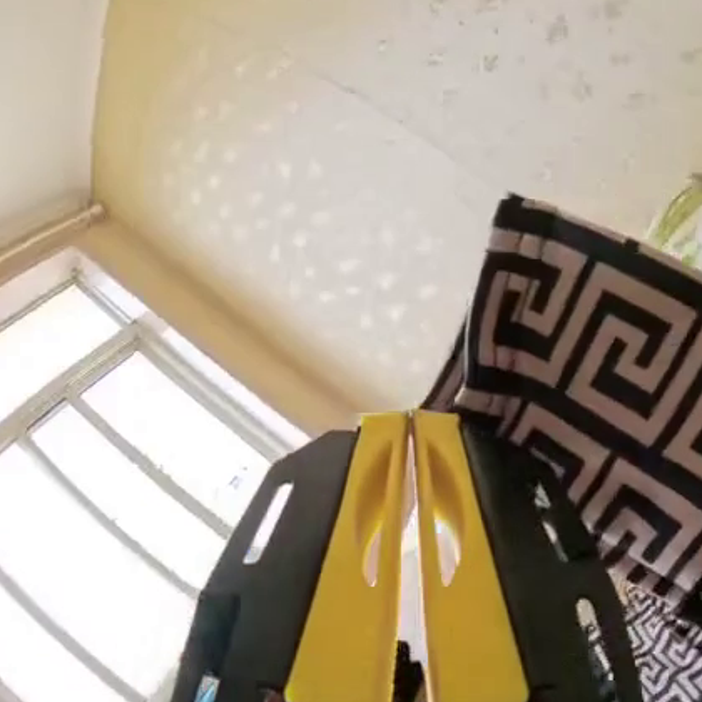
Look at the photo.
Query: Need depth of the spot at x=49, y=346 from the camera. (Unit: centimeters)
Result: 249.4
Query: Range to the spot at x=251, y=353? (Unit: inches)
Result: 102.5
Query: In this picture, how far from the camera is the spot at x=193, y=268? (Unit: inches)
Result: 103.6
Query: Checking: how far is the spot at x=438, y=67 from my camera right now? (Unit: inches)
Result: 56.5
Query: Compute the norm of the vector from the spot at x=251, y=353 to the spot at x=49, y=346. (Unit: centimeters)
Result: 123.9
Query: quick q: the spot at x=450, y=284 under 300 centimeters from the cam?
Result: yep
